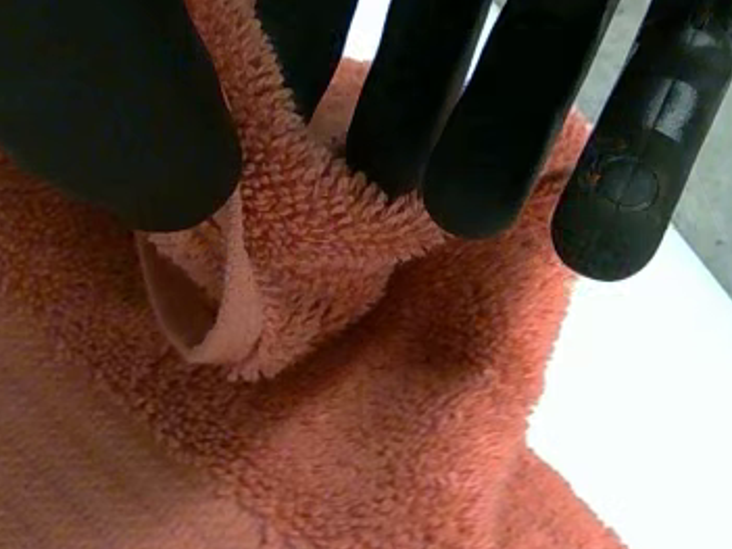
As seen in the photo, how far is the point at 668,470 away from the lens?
372 millimetres

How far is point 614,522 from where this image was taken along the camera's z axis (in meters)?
0.31

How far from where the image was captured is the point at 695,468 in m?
0.39

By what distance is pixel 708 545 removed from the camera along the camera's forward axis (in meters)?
0.36

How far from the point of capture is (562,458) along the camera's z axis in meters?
0.31

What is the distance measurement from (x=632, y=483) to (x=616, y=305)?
0.406ft

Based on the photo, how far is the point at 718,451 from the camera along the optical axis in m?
0.42

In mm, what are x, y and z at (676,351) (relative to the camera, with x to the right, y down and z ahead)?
(175, 43, 466)

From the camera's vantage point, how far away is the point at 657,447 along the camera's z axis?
377mm

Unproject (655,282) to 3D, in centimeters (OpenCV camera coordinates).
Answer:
(18.0, 0.5, 51.3)

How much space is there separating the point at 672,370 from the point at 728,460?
5.3 cm

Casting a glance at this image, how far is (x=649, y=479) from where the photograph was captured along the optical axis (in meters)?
0.35

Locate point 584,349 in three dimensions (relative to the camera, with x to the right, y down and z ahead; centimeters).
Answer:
(10.1, 3.5, 38.2)

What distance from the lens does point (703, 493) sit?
0.38 m
